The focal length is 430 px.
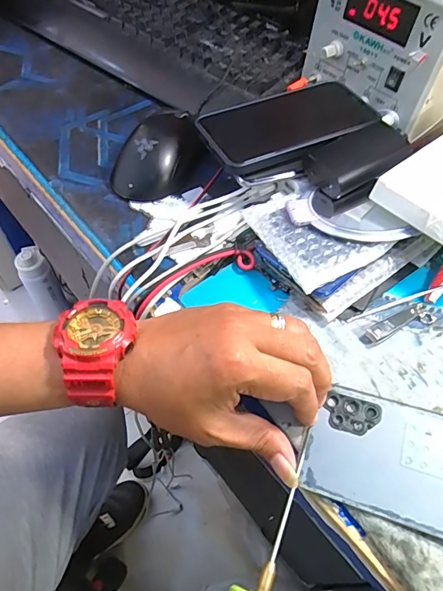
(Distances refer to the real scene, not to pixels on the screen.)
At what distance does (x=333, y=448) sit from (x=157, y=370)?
124 millimetres

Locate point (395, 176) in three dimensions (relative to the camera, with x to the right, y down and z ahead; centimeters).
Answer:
(13.3, -9.1, 32.6)

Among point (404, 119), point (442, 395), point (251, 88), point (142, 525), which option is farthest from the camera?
point (142, 525)

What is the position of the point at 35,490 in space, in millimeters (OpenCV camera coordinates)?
(-207, 216, 472)

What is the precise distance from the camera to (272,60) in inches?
19.48

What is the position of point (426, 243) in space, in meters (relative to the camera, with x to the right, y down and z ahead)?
(0.172, -0.043, 0.357)

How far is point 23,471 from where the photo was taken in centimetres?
47.3

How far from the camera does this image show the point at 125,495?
92.7 cm

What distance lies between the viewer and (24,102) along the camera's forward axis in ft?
1.630

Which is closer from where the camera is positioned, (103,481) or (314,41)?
(314,41)

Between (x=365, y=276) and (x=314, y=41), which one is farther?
(x=314, y=41)

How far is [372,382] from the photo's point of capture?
0.990 feet

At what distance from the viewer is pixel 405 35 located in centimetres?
38.0

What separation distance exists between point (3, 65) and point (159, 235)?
0.355 m

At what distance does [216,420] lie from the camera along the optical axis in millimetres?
259

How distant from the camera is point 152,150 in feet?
1.298

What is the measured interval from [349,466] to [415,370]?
0.090 m

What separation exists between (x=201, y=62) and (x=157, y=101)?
0.235ft

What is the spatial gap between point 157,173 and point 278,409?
0.812 ft

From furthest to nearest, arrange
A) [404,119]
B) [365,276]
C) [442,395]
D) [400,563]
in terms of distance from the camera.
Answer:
[404,119] > [365,276] > [442,395] > [400,563]

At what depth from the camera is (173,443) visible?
3.474ft

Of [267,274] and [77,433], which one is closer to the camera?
[267,274]

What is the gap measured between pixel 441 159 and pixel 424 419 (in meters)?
0.213
